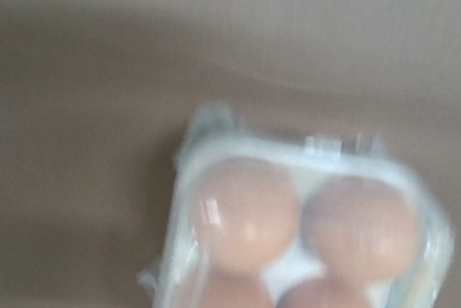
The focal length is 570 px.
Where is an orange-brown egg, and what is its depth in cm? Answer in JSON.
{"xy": [361, 225], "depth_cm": 20.5}
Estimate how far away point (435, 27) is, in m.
0.235
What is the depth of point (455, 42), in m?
0.237
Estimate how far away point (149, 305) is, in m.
0.276
